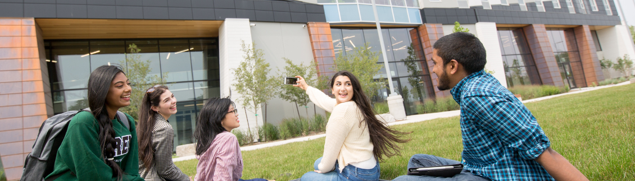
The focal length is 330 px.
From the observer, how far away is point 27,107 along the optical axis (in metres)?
11.3

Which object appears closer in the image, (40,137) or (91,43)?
(40,137)

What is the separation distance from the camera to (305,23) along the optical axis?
17637 millimetres

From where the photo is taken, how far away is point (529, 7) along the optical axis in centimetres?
2613

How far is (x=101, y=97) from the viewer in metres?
2.24

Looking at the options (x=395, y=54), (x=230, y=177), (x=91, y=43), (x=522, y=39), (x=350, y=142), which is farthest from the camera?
(x=522, y=39)

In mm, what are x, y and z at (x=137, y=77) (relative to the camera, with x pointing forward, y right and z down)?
(13978, -7840, -586)

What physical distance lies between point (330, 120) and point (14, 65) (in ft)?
45.3

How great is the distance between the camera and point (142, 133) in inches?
129

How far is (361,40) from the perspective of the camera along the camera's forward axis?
2000 cm

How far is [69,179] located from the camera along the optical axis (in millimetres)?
2190

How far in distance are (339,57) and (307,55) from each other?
5.46 feet

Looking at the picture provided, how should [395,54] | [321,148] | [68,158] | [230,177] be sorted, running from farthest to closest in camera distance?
[395,54] > [321,148] > [230,177] > [68,158]

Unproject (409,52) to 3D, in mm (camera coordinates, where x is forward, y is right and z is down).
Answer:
(21798, 5841, -2396)

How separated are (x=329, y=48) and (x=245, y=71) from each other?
515 cm

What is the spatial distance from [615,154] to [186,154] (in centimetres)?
1137

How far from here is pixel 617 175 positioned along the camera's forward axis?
2.57 m

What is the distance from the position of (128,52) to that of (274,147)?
34.4 ft

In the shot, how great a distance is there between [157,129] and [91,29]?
13913 mm

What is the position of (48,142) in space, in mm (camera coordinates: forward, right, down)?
(2105, -1807, 347)

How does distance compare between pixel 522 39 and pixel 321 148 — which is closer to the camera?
pixel 321 148

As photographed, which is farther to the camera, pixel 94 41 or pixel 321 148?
pixel 94 41

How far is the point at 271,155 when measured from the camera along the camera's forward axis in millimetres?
7734
